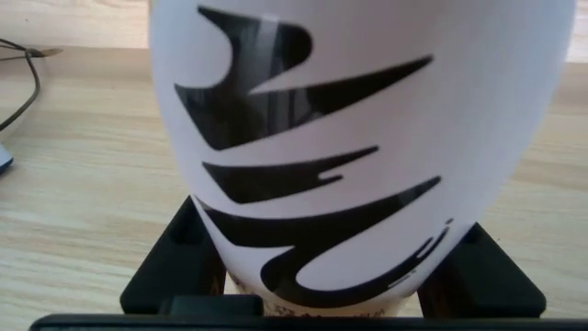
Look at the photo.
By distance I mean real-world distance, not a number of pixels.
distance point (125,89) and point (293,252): 39.2 cm
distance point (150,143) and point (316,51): 27.8 cm
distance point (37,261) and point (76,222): 3.2 cm
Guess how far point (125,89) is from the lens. 37.5 cm
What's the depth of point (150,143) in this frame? 28.3 cm
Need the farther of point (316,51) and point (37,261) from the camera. point (37,261)
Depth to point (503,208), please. 22.3 cm
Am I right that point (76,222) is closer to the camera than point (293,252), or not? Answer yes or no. no
